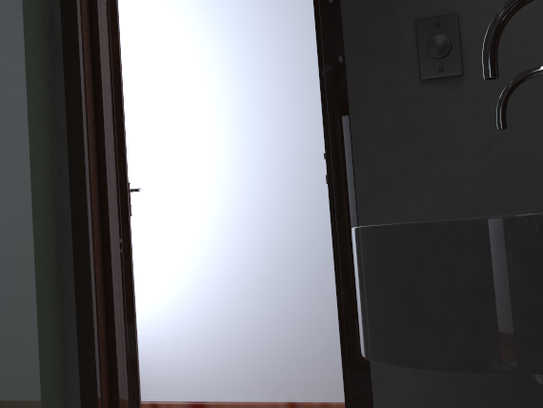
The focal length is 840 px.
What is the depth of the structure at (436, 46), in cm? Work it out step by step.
Edge pixels: (436, 16), (442, 77)
Actual size: about 16.0 cm
Apparent size = sqrt((442 - 436)^2 + (77 - 16)^2) = 61 px
Distance from the camera = focal length * actual size / apparent size = 840 * 16.0 / 61 = 220.3 cm
